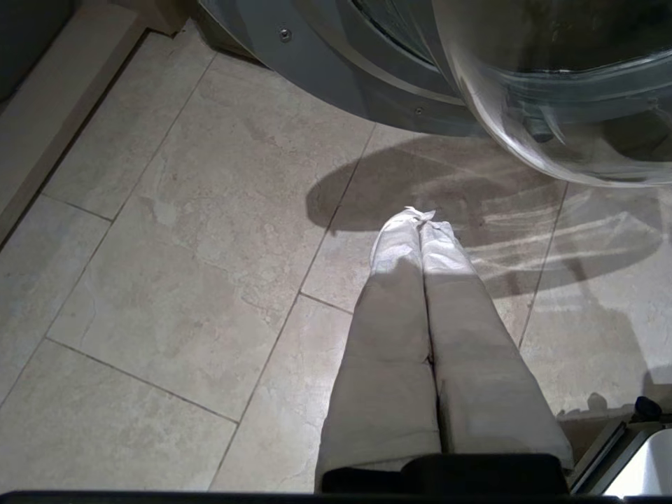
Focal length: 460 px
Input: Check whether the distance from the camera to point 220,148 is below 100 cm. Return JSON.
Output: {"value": true}
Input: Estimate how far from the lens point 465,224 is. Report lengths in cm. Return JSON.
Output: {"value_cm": 71.1}
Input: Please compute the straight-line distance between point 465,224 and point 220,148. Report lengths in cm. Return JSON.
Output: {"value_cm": 43.5}
